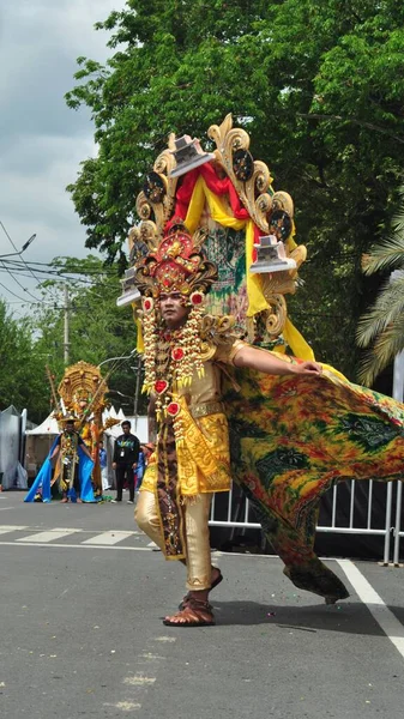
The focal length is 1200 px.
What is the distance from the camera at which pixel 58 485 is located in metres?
28.7

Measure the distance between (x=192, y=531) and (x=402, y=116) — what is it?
16.2 m

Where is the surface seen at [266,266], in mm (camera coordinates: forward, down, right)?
(8227, -635, 443)

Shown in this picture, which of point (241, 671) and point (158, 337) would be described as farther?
point (158, 337)

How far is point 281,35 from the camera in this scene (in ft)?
74.1

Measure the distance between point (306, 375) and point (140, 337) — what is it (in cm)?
154

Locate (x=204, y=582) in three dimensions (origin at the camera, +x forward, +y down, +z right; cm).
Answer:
(760, 141, 2)

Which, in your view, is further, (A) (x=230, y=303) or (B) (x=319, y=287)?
(B) (x=319, y=287)

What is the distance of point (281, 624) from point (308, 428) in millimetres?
1284

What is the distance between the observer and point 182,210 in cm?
856

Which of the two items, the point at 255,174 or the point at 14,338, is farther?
the point at 14,338

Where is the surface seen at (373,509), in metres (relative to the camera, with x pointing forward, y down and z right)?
(12.84, 1.60, 1.83)

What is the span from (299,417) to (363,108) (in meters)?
14.7

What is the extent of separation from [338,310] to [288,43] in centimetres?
1099

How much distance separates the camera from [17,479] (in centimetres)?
3888

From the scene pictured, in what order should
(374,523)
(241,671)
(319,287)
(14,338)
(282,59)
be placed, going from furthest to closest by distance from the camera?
(14,338)
(319,287)
(282,59)
(374,523)
(241,671)

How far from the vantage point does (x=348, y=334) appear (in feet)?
97.7

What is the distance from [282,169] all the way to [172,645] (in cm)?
2007

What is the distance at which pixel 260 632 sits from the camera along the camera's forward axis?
24.3 feet

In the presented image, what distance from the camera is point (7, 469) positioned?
123 feet

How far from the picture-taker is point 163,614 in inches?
316

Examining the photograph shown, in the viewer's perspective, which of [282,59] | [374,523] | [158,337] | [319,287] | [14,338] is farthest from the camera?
[14,338]

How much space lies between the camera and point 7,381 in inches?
2356
